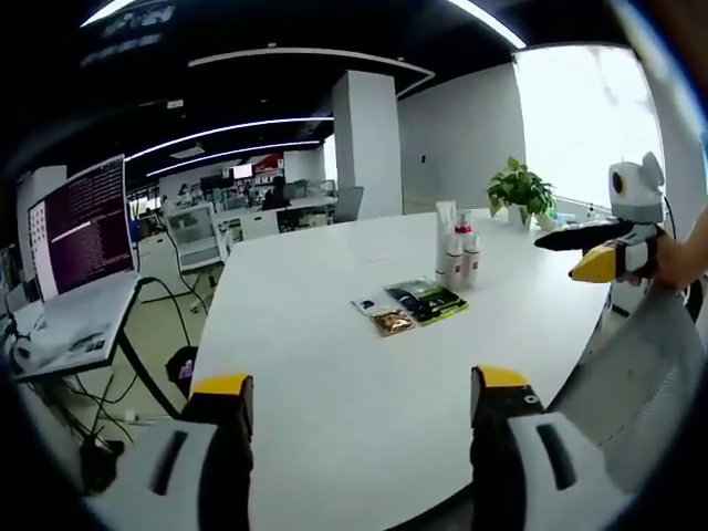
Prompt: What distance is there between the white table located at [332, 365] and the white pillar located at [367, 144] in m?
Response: 3.3

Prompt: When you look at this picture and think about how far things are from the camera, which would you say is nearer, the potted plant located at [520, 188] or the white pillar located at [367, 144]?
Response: potted plant

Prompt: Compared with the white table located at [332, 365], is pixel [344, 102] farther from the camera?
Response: Yep.

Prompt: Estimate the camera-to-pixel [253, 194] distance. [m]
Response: 3.1

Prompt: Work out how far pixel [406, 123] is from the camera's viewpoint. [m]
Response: 3.7

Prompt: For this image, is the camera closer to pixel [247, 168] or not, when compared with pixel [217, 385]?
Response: Nope.

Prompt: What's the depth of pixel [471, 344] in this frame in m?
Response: 0.3

